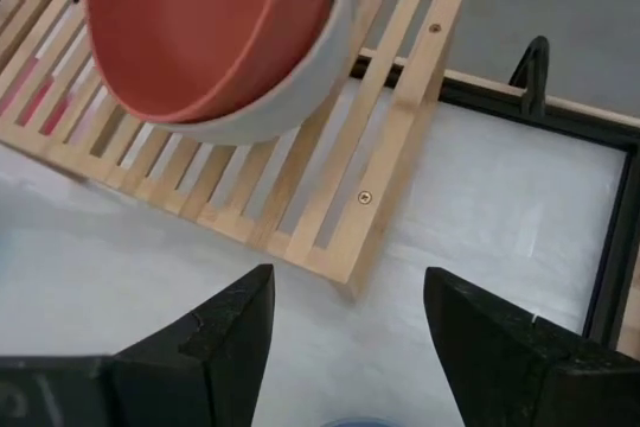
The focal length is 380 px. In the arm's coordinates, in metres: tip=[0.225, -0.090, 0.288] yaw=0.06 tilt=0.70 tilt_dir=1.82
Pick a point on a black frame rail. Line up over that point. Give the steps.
Black frame rail: pixel (619, 239)
Where the gripper would land: (372, 326)
Error right in the image ≈ 0.241 m
Error up in the image ≈ 0.078 m
Image right, in the arm's axes = (cos(yaw), sin(yaw)) = (cos(0.06), sin(0.06)) = (0.998, 0.060)
Image up, in the arm's axes = (-sin(yaw), cos(yaw)) = (-0.060, 0.998)
Move = error right × image right + error up × image up = 0.241 × (0.998, 0.060) + 0.078 × (-0.060, 0.998) = (0.236, 0.092) m
Target = tip + move = (0.225, -0.090) + (0.236, 0.092) = (0.461, 0.002) m
Length of the move = √(0.236² + 0.092²) = 0.253 m
Lined up before moving (within 0.02 m)? 0.253 ≥ 0.02, so no
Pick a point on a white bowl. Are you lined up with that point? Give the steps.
White bowl: pixel (287, 109)
Where the gripper would land: (372, 326)
Error right in the image ≈ -0.035 m
Error up in the image ≈ 0.100 m
Image right, in the arm's axes = (cos(yaw), sin(yaw)) = (cos(0.06), sin(0.06)) = (0.998, 0.060)
Image up, in the arm's axes = (-sin(yaw), cos(yaw)) = (-0.060, 0.998)
Move = error right × image right + error up × image up = -0.035 × (0.998, 0.060) + 0.100 × (-0.060, 0.998) = (-0.041, 0.098) m
Target = tip + move = (0.225, -0.090) + (-0.041, 0.098) = (0.184, 0.008) m
Length of the move = √((-0.041)² + 0.098²) = 0.106 m
Lined up (within 0.02 m)? 0.106 ≥ 0.02, so no
